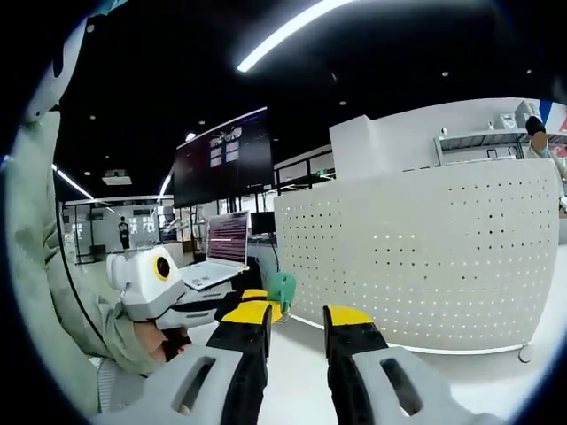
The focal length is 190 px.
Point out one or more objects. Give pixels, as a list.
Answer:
- white table (461, 381)

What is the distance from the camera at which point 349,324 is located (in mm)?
80

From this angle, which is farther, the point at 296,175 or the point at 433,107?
the point at 296,175

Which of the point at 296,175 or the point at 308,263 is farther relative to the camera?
the point at 296,175

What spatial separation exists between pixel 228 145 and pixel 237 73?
6.033 ft

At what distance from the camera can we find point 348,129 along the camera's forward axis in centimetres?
272.7

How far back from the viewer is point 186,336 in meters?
0.127

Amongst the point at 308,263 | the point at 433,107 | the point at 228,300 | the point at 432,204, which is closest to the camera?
the point at 228,300

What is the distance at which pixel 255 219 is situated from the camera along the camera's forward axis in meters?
2.928

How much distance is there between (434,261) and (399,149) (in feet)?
8.838

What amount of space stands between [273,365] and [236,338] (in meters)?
0.353

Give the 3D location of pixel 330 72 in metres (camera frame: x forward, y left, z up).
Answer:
(1.832, -0.471, 1.863)

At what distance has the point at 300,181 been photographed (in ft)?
14.416

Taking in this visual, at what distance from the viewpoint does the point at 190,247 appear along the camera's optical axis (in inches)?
154.50

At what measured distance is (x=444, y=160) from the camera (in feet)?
5.986

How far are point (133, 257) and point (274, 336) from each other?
16.22 inches

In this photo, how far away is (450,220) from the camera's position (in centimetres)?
23.1

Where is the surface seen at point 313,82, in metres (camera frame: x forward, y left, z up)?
(2.049, -0.272, 1.827)
